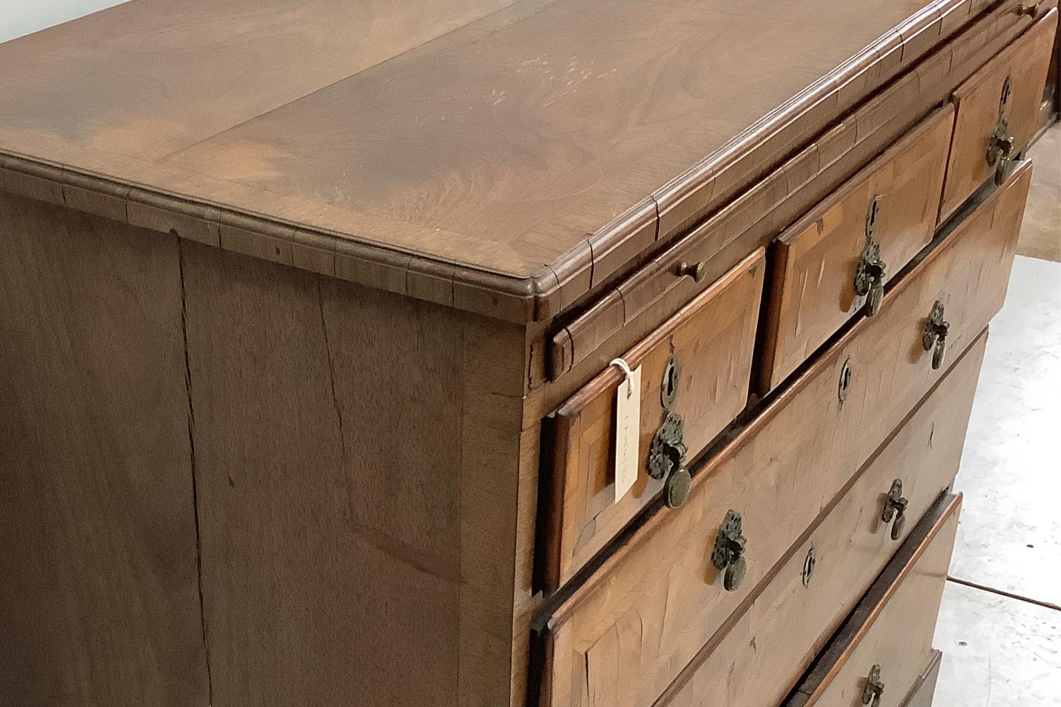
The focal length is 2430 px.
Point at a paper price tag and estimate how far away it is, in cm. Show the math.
Location: (625, 428)
Edges: (616, 502), (629, 366)
Apparent size = √((629 - 616)² + (502 - 366)²) = 137 px
Physical size ≈ 8.5 cm
Distance from the camera = focal length · physical size / apparent size = 2430 · 8.5 / 137 = 150.8 cm
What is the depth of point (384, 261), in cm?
141.2
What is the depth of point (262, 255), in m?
1.457
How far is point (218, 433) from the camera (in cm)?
157.0
